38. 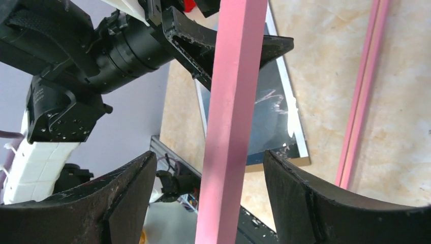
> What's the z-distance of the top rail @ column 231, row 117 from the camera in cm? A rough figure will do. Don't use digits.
Thirteen centimetres.
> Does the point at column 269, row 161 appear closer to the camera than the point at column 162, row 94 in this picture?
Yes.
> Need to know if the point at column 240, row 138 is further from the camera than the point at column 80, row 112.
No.
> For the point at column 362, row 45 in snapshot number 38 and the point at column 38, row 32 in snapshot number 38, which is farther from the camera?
The point at column 362, row 45 in snapshot number 38.
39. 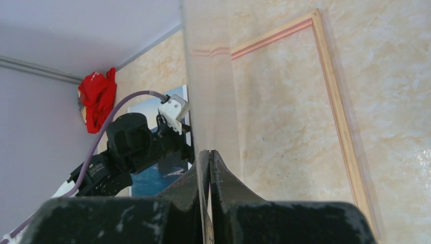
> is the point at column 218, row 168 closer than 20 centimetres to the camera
Yes.
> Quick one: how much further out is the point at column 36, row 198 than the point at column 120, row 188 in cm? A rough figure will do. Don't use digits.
Thirty-six centimetres.
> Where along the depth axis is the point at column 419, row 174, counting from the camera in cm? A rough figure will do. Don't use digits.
Thirty-four centimetres.
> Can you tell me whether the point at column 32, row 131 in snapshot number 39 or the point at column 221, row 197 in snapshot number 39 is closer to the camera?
The point at column 221, row 197 in snapshot number 39.
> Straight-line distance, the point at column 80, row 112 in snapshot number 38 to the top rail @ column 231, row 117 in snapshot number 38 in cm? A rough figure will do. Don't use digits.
Eighteen centimetres.
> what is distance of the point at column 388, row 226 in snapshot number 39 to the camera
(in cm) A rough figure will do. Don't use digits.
Thirty-five centimetres.
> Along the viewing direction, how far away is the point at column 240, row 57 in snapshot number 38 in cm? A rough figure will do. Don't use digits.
Thirteen centimetres.
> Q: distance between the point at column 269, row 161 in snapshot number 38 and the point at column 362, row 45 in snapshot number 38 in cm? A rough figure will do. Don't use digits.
Thirty-five centimetres.
